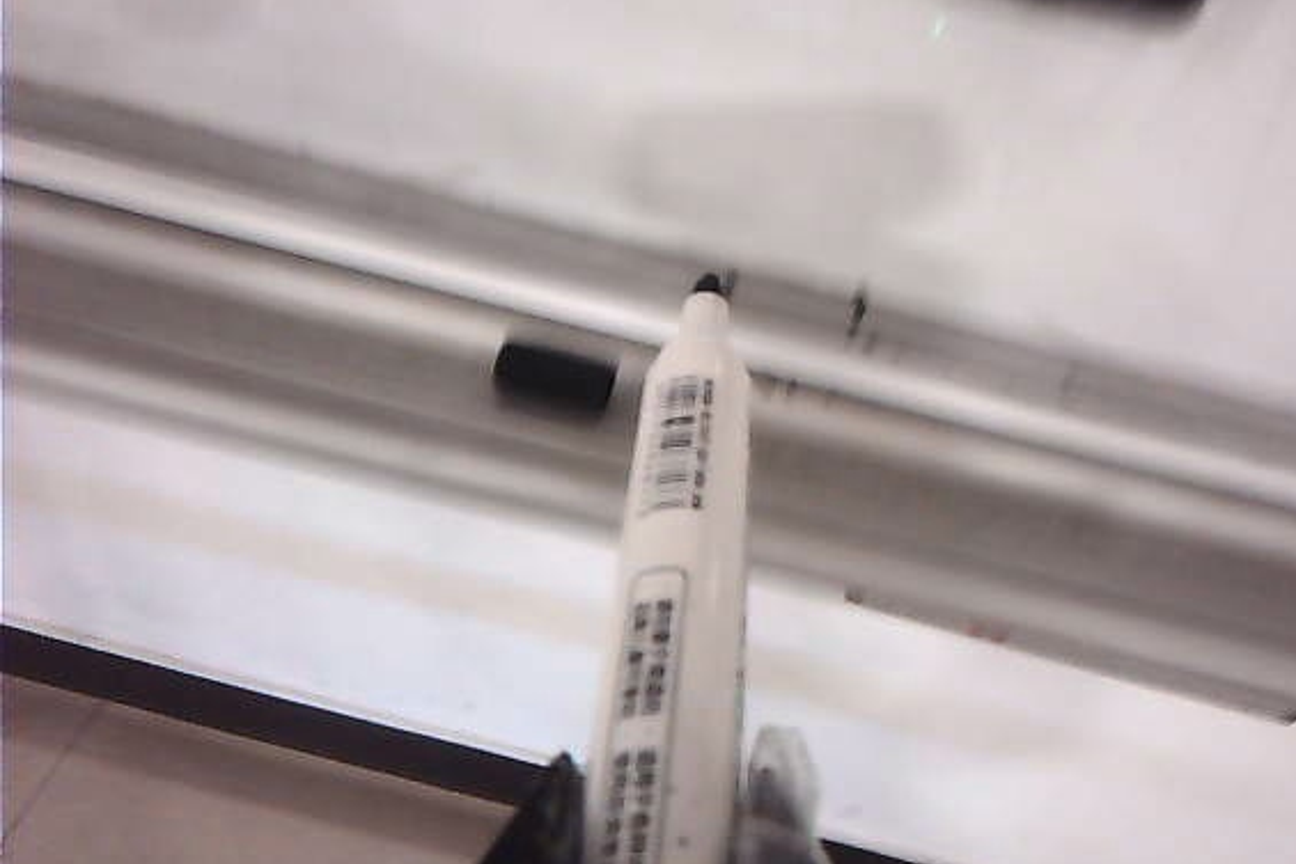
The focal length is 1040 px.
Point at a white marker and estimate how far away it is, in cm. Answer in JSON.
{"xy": [666, 752], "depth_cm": 9.3}
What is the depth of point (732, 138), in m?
0.265
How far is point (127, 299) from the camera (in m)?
0.290
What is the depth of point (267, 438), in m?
0.267
